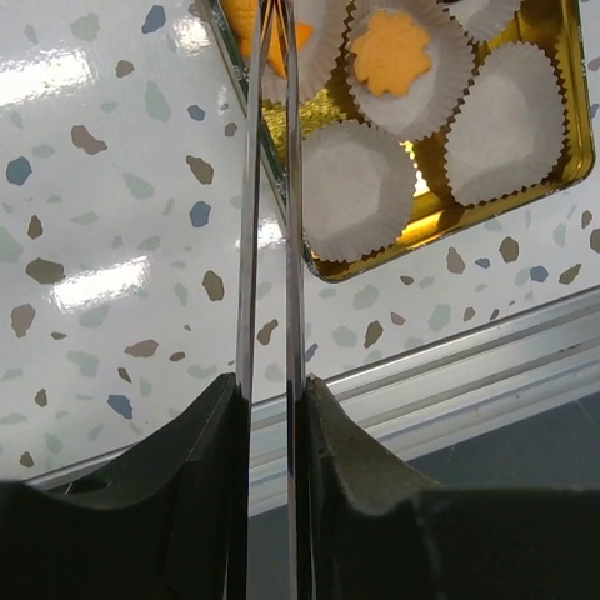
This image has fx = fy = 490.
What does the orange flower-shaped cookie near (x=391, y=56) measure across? 4.1 cm
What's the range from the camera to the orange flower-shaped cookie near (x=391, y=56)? 25.9 cm
